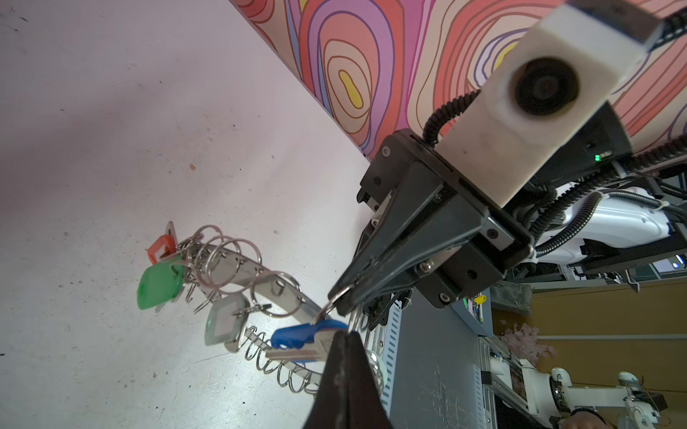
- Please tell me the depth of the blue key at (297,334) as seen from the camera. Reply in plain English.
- About 11.4 cm from the camera.
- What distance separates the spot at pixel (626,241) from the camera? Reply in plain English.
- Maybe 30.4 cm.
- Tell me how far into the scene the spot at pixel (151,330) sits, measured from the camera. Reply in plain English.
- It's roughly 23.7 cm from the lens.
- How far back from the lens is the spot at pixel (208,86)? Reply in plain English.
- It's 36.8 cm away.
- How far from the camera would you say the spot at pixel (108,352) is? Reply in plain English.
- That's 21.4 cm.
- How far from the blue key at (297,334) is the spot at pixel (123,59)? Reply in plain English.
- Best guess: 39.0 cm.
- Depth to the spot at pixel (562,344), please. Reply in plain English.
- Roughly 183.6 cm.
